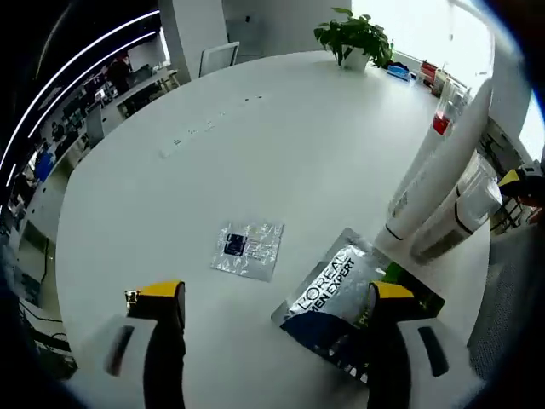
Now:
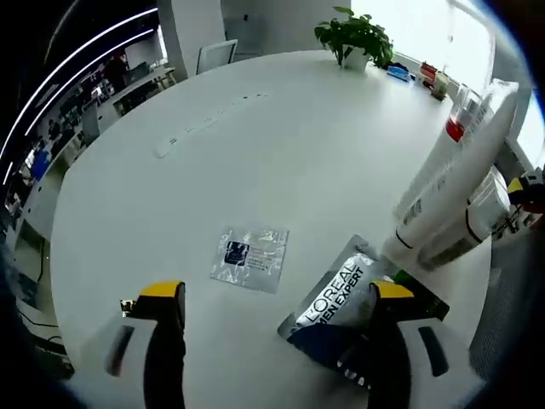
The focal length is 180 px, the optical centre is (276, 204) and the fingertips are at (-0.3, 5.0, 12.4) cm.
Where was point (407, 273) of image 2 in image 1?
[399, 265]
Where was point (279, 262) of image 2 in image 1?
[274, 253]
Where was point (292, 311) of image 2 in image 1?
[285, 299]
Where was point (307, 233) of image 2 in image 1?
[301, 226]
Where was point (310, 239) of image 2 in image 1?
[304, 231]
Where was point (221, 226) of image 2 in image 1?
[221, 220]
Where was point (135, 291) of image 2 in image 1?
[139, 284]
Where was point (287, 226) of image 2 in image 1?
[282, 219]
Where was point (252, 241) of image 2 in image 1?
[250, 233]
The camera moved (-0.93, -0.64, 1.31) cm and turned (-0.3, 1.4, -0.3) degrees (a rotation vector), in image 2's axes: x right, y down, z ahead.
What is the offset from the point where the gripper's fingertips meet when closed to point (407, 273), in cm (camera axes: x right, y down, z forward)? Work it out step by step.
Same point in image 1: (399, 265)
Lens distortion: too large to triangulate
Depth by eye ≈ 13.7 cm
Right of the camera ≈ 13.4 cm
Down from the camera ≈ 7.0 cm
Offset = (right, down, depth) - fingertips = (13.4, 7.0, 13.7) - (-0.3, 5.0, 12.4) = (13.7, 2.0, 1.3) cm
Between the fingers? no
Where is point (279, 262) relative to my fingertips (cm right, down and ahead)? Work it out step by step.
Same point in image 1: (274, 253)
Lens distortion: small
Corrected for the turn = (274, 253) rotated by (0.3, -1.4, 0.3) degrees = (269, 252)
Parallax in x = 269 - 279 = -10 px
Pixels from centre = 269 - 276 = -7 px
Depth = (focal length * move right - pixels from centre * move ahead) / parallax = (180 * (-0.93) - (-7) * 1.31) / (-10) = (-167.4 - (-9.17)) / (-10) = -158.23 / (-10) = 15.8 cm
Right of the camera ≈ 0.3 cm
Down from the camera ≈ 5.3 cm
Offset = (right, down, depth) - fingertips = (0.3, 5.3, 15.8) - (-0.3, 5.0, 12.4) = (0.6, 0.3, 3.4) cm
Between the fingers? no
